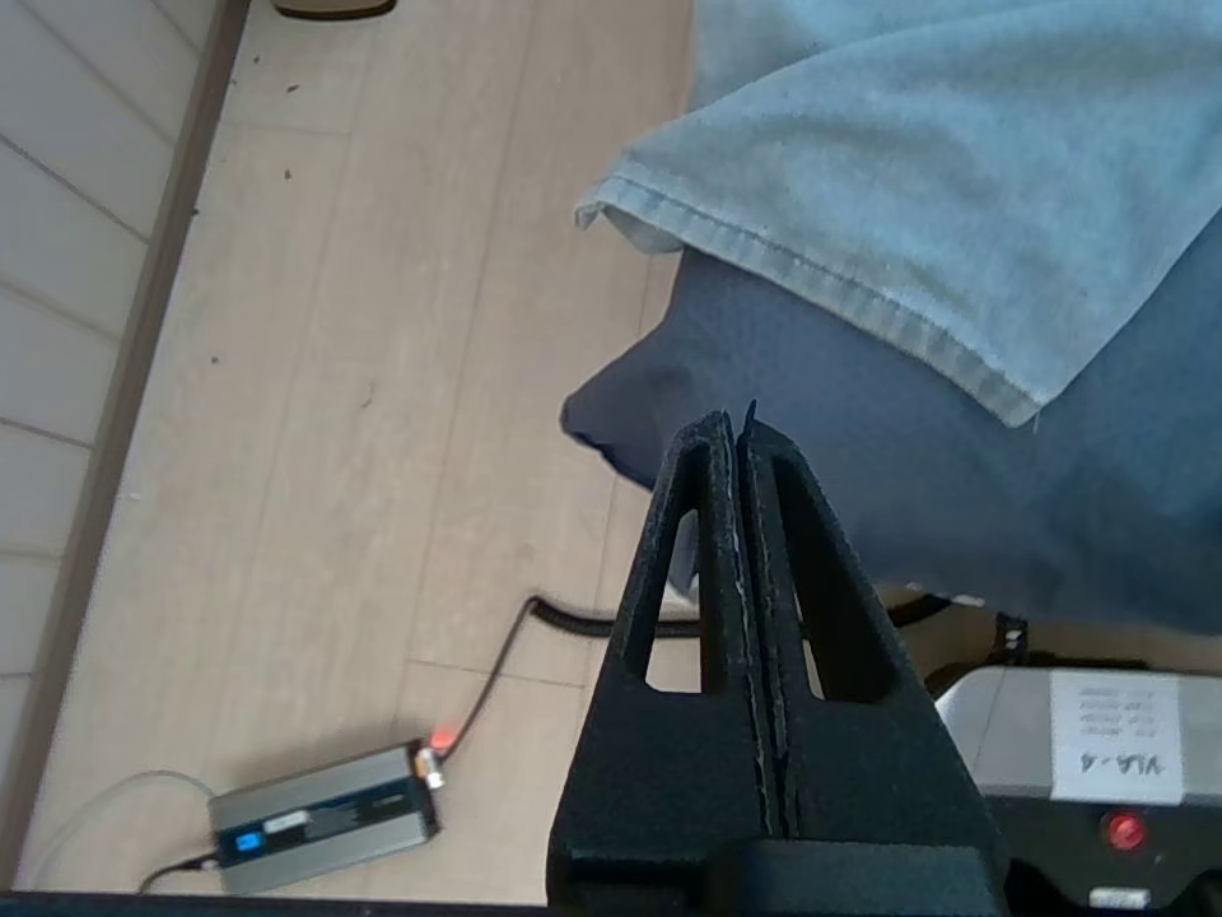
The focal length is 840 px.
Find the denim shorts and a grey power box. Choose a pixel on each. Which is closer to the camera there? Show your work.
Denim shorts: at (952, 178), depth ≈ 35.2 cm
Grey power box: at (322, 814), depth ≈ 92.6 cm
Compare the depths: 35.2 < 92.6
Closer to the camera: denim shorts
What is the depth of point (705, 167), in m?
0.42
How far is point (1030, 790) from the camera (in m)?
0.70
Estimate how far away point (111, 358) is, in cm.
117.6
